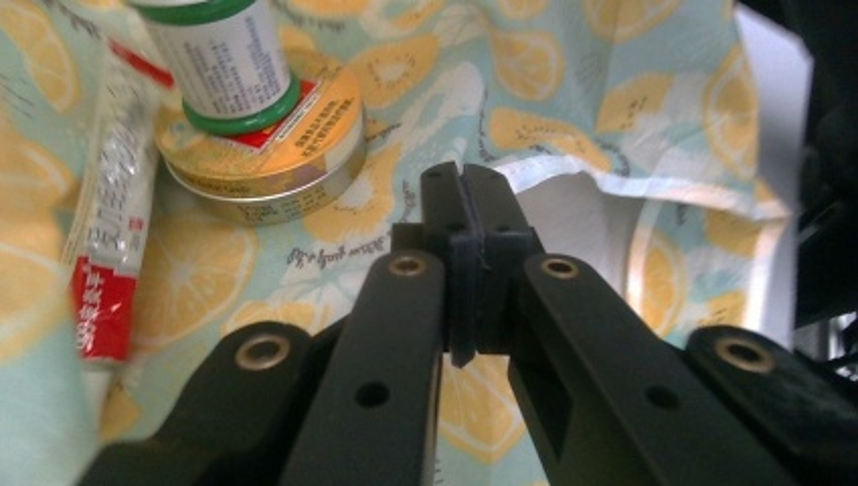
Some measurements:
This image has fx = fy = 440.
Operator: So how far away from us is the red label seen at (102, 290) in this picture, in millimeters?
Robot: Its depth is about 138 millimeters.
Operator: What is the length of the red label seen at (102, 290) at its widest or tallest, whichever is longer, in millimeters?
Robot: About 28 millimeters, I think.
